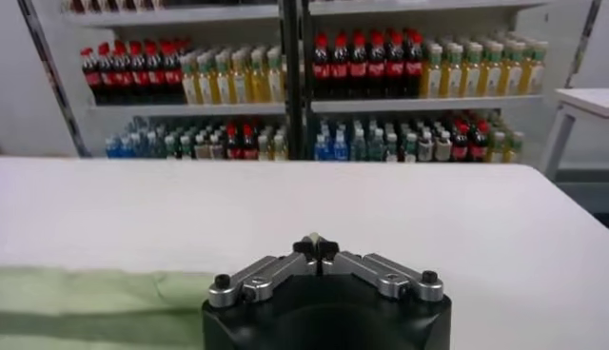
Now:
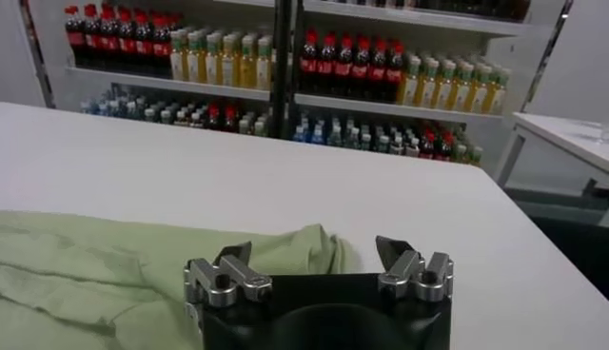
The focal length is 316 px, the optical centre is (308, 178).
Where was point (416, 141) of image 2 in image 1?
[447, 134]
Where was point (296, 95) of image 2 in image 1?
[312, 103]
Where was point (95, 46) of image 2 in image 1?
[111, 83]
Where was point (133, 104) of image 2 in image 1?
[153, 134]
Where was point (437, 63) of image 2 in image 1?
[460, 47]
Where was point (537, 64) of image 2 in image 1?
[580, 30]
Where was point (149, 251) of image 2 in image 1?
[153, 323]
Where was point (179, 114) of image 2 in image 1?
[198, 138]
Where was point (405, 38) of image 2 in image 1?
[422, 26]
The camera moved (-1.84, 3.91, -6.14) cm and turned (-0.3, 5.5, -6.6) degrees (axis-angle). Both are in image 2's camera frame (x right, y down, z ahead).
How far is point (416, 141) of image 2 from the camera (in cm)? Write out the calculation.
In image 1: (447, 134)
Lens distortion: small
With the camera's turn undone = (447, 134) rotated by (0.3, -5.5, 6.6) degrees = (416, 148)
Shift in y = 148 - 141 = 7 px, too small to triangulate
Depth by eye ≈ 140.2 cm
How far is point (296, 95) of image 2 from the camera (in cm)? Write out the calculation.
In image 1: (312, 103)
Lens distortion: small
With the camera's turn undone = (312, 103) rotated by (0.3, -5.5, 6.6) degrees = (290, 100)
Shift in x = 290 - 296 = -6 px, too small to triangulate
Depth by eye ≈ 130.1 cm
